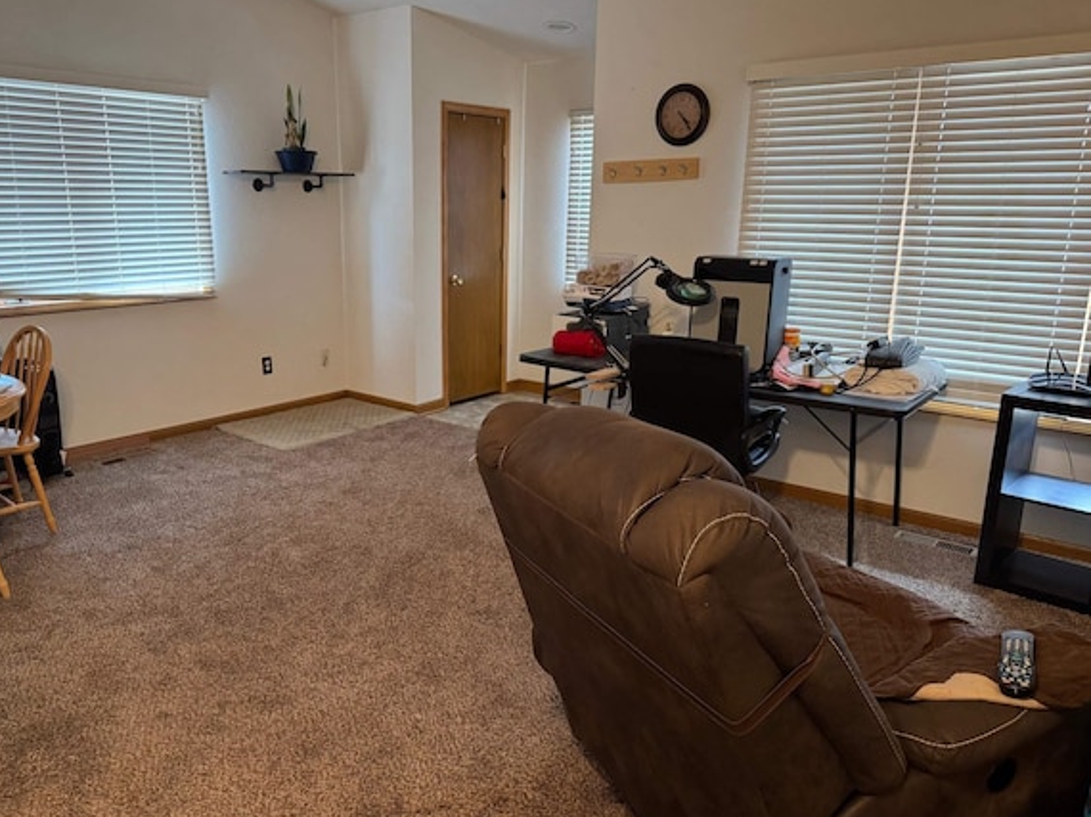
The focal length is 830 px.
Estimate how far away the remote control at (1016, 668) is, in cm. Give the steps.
Opposite edges: (1016, 628), (1016, 699)
Physical span across the line of sight: about 12.3 cm
Apparent span = 699 - 628 = 71 px
Distance from the camera = focal length * physical span / apparent span = 830 * 12.3 / 71 = 143.8 cm
